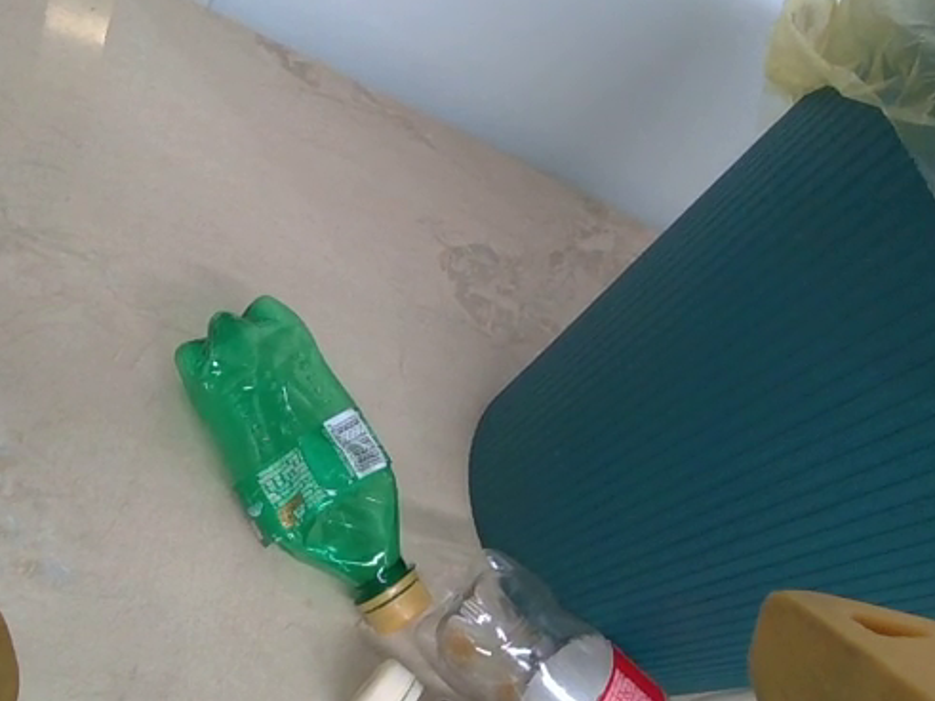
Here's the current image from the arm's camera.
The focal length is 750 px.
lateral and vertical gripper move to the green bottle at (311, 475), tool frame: 3cm to the left, 12cm down
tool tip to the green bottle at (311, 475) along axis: 20cm
